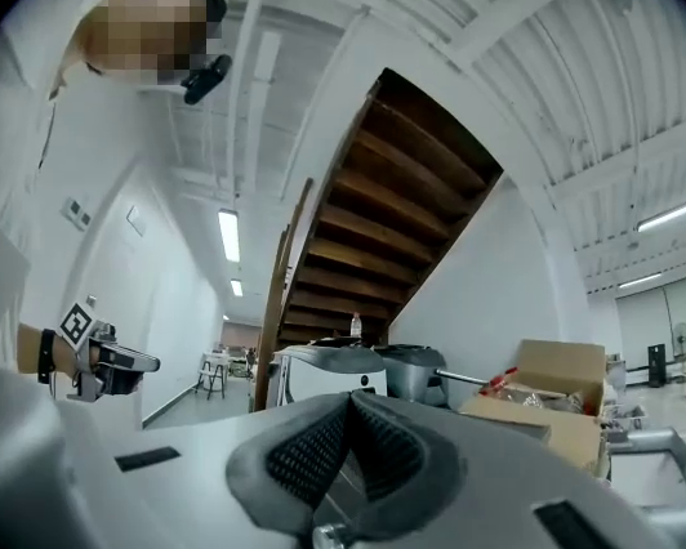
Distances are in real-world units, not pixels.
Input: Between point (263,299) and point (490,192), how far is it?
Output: The distance is about 428cm.
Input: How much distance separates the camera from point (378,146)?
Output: 114cm or so.
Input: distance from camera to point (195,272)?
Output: Roughly 272cm.
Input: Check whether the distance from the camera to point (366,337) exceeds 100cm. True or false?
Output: true
